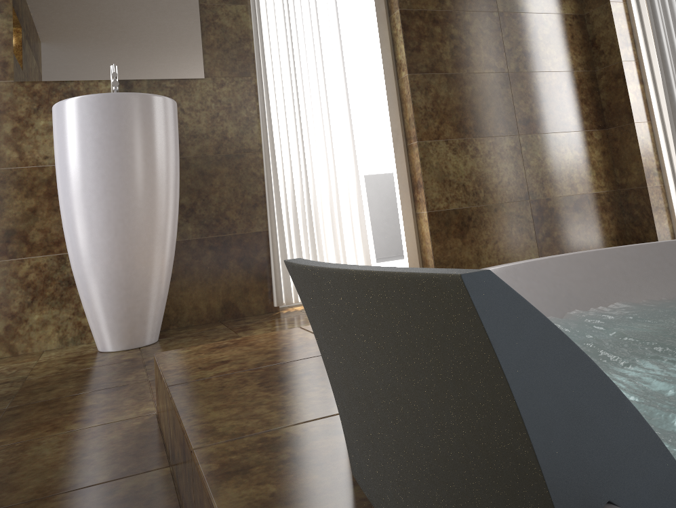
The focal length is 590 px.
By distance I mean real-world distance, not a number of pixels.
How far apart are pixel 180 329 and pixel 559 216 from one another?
81.2 inches

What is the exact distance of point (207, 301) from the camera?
8.52 ft

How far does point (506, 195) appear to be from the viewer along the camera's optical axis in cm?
314

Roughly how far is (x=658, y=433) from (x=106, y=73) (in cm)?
236

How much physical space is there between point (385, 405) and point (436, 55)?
9.30ft

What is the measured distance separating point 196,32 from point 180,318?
1.25 m

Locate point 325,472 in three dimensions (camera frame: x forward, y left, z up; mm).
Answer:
(636, 12, -207)

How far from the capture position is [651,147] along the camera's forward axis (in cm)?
324

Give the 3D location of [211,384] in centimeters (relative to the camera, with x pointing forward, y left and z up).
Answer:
(104, 21, -21)

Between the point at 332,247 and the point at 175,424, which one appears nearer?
the point at 175,424

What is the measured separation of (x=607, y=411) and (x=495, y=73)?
3.08m

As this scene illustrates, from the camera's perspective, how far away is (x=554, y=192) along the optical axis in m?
3.25

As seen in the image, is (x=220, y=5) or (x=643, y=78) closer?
(x=220, y=5)

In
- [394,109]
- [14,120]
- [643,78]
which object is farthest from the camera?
[643,78]

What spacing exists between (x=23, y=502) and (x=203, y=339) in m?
1.23

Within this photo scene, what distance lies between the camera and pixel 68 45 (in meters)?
2.35

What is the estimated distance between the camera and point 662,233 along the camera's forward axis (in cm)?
325

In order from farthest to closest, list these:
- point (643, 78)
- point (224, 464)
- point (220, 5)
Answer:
point (643, 78) > point (220, 5) > point (224, 464)

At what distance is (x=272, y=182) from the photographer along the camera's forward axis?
2675 mm

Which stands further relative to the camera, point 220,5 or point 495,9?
point 495,9

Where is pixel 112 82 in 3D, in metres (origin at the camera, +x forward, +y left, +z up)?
(2.25, 0.90, 0.67)

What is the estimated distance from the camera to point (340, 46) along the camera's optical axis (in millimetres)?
2746

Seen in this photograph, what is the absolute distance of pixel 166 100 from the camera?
2159 mm
